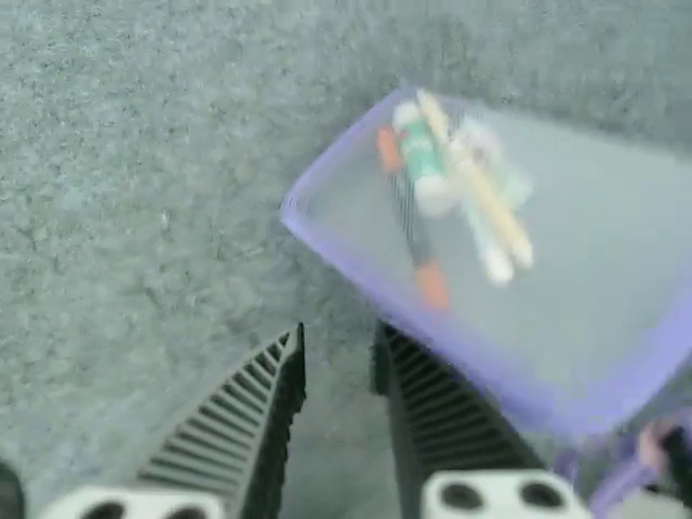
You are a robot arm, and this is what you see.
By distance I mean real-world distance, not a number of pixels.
Input: How far off is the spot at pixel (x=570, y=28) from the spot at pixel (x=285, y=262)?
Output: ~26 cm
Input: What's the range from the camera to the spot at pixel (x=285, y=262)?
Output: ~30 cm
Input: How far is the spot at pixel (x=335, y=415) to the spot at pixel (x=288, y=247)?
Output: ~11 cm
Input: The spot at pixel (x=607, y=78) is how far from the camera?
Output: ~34 cm
